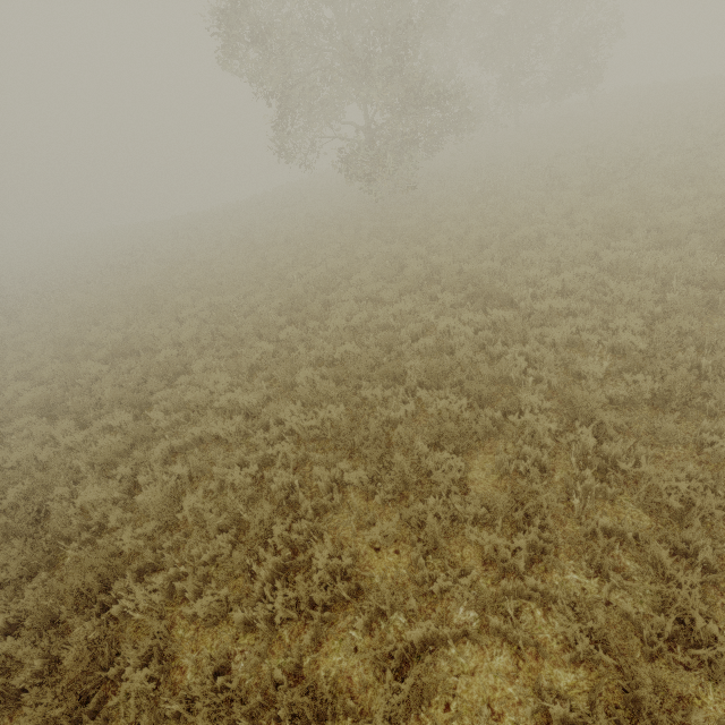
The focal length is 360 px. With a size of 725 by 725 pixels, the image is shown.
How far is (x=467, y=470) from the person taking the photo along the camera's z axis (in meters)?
5.25

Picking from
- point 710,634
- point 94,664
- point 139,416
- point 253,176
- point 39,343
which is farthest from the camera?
point 253,176

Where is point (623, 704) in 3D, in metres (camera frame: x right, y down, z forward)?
(2.23, 2.91, 3.09)

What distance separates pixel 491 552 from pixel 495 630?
71 cm

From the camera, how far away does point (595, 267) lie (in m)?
8.18

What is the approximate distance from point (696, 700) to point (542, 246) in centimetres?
1035

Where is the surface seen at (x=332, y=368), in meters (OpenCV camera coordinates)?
(-0.62, 0.13, 7.52)

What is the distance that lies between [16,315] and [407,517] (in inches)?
885

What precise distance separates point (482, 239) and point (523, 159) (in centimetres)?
1126

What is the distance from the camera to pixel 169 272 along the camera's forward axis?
56.1ft

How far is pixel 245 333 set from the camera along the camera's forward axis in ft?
35.6

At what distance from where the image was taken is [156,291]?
1516cm

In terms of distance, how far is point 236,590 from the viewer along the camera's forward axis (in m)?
4.71

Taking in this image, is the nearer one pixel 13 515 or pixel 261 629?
pixel 261 629

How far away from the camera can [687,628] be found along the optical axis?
3.16 meters

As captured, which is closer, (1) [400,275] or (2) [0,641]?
(2) [0,641]

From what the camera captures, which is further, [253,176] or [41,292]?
[253,176]

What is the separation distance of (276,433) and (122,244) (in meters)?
31.1

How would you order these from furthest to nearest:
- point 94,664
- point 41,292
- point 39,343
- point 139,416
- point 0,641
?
point 41,292 → point 39,343 → point 139,416 → point 0,641 → point 94,664

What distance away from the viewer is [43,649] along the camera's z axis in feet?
14.5

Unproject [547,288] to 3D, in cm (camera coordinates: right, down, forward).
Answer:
(442, -177, 865)

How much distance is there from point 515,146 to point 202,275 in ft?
65.3
